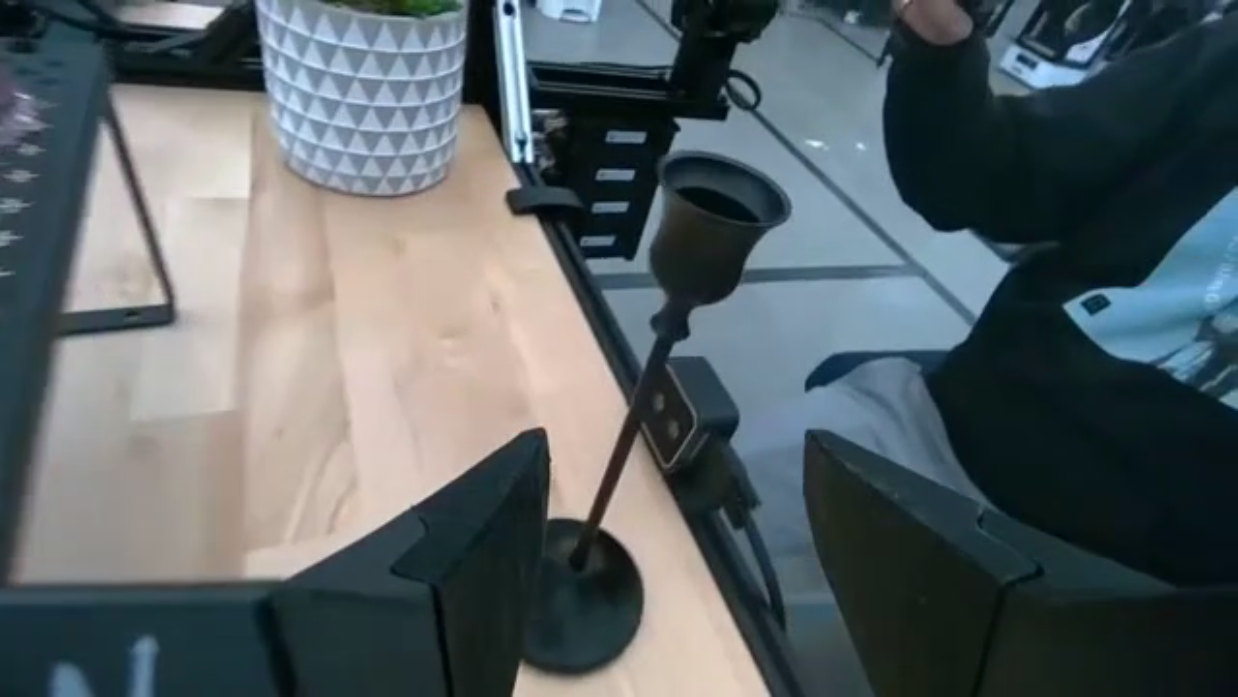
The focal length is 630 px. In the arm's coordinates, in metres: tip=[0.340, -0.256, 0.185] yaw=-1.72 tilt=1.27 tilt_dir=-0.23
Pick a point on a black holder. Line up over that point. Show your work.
Black holder: at (728, 204)
Where the gripper would land: below the picture
Error right in the picture: about 0.010 m
Error up in the picture: about 0.066 m
Picture right, in the arm's axes = (cos(yaw), sin(yaw)) = (cos(-1.72), sin(-1.72)) = (-0.149, -0.989)
Picture up, in the arm's axes = (-sin(yaw), cos(yaw)) = (0.989, -0.149)
Move = error right * picture right + error up * picture up = 0.010 * (-0.149, -0.989) + 0.066 * (0.989, -0.149) = (0.064, -0.020) m
New position = tip + move = (0.340, -0.256) + (0.064, -0.020) = (0.404, -0.276) m
Length of the move = sqrt(0.064^2 + (-0.020)^2) = 0.067 m
Already lined up (within 0.02 m)? 0.067 >= 0.02, so no
